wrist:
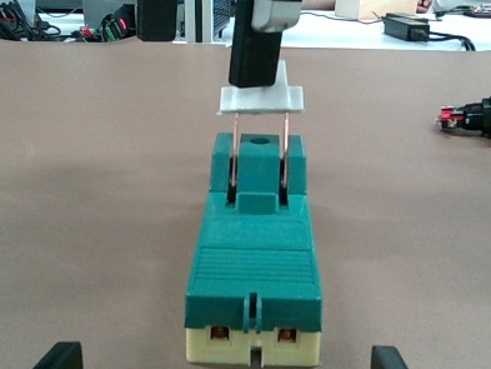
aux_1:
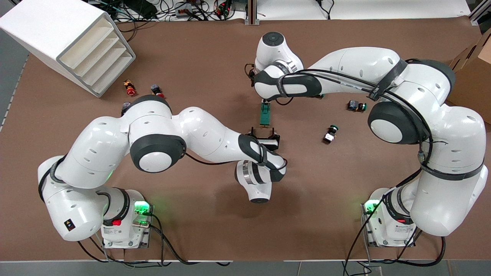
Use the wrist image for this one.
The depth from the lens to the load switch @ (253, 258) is 166 millimetres.
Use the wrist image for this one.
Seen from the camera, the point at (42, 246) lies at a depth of 225 millimetres.
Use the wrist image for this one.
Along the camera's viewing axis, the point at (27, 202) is 265 millimetres out.
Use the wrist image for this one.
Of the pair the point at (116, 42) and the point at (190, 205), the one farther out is the point at (116, 42).
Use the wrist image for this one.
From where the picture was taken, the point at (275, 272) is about 160 millimetres away.
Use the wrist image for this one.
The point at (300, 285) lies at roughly 153 millimetres from the camera.
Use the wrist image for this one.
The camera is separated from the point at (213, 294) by 149 millimetres.
